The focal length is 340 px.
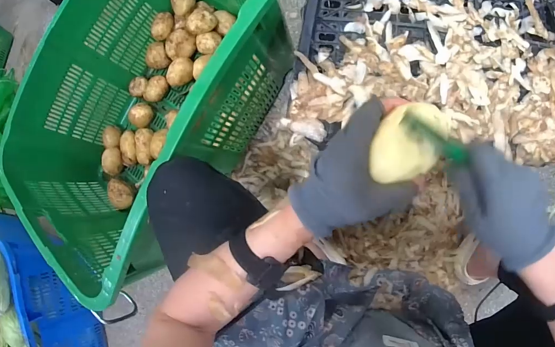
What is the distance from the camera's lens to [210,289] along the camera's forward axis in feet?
0.999

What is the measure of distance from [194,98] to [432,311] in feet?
1.515

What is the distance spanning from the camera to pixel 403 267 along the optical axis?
680 millimetres

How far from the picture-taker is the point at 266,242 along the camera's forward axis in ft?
0.981

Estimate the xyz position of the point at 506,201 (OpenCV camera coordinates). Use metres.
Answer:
(0.175, 0.029, 0.220)

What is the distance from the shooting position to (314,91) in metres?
0.465

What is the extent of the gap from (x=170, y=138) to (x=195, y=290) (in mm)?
209

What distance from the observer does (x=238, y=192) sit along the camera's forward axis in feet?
1.362

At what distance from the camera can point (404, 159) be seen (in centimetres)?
24.8

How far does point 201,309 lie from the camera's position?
11.88 inches

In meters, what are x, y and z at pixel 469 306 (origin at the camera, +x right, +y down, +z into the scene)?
(0.418, 0.332, 0.656)

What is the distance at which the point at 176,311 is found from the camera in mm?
308

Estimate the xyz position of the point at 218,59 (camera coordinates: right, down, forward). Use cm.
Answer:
(-8.3, -14.6, 42.7)

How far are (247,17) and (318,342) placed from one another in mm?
437

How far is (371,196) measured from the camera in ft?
0.881
